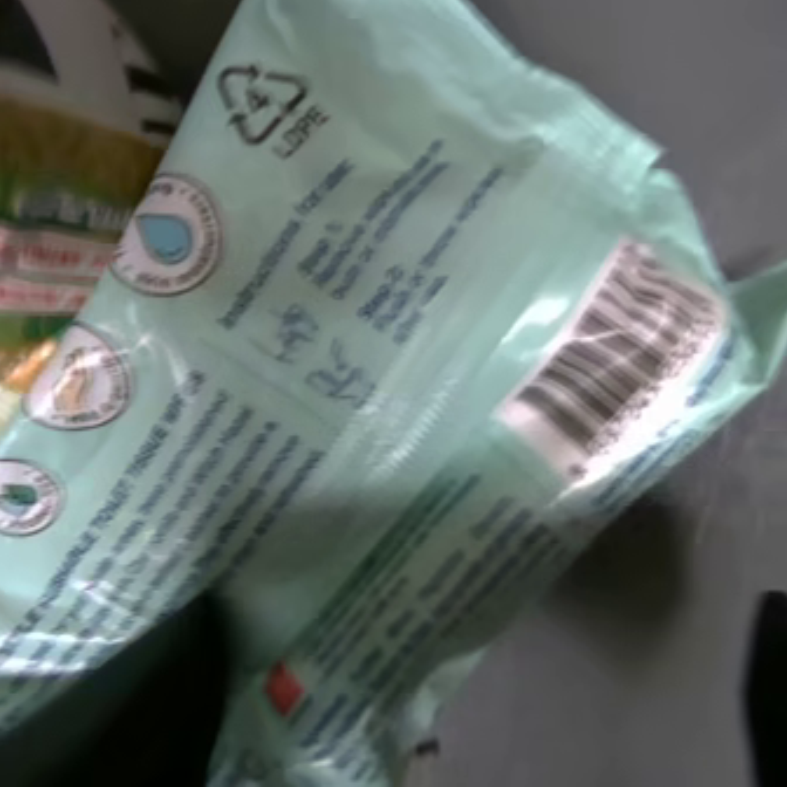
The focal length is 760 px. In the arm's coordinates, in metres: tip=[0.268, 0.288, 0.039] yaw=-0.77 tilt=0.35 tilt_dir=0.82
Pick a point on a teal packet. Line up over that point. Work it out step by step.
Teal packet: at (413, 340)
Spot straight below the gripper: (463, 636)
Gap right in the image ~ -0.005 m
Gap up in the image ~ 0.038 m
Image right, in the arm's axes = (cos(yaw), sin(yaw)) = (cos(-0.77), sin(-0.77)) = (0.718, -0.696)
Image up, in the arm's axes = (-sin(yaw), cos(yaw)) = (0.696, 0.718)
Move = gap right * image right + gap up * image up = -0.005 * (0.718, -0.696) + 0.038 * (0.696, 0.718) = (0.023, 0.031) m
Goal = tip + move = (0.268, 0.288) + (0.023, 0.031) = (0.291, 0.319) m
Distance to move = sqrt(0.023**2 + 0.031**2) = 0.039 m
Lined up before moving (within 0.02 m)? 0.039 >= 0.02, so no
